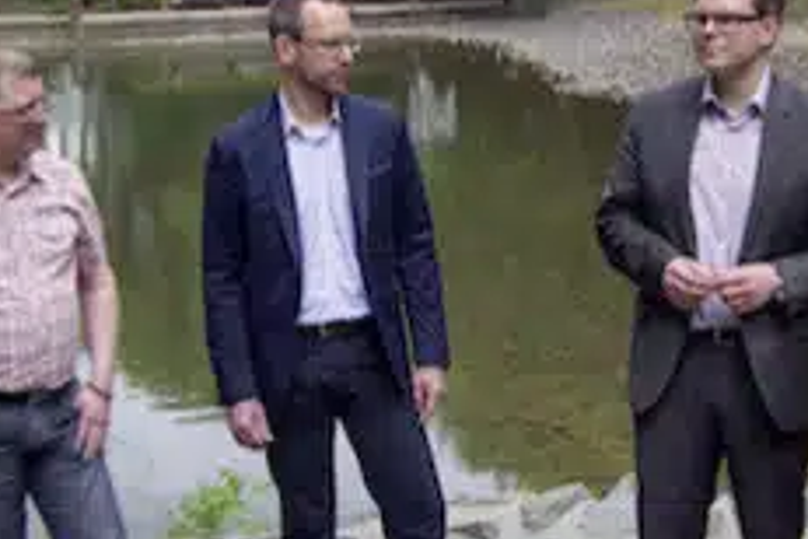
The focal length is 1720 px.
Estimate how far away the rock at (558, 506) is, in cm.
610.9
